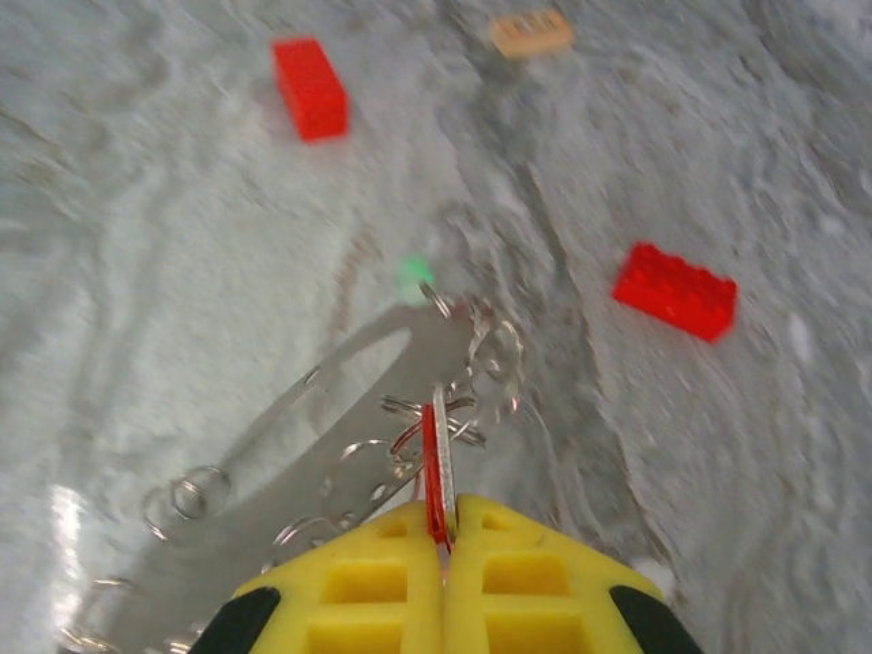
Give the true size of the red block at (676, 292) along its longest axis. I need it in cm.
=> 6.4
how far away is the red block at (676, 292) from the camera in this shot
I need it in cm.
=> 28.7
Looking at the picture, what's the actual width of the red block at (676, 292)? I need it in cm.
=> 3.3
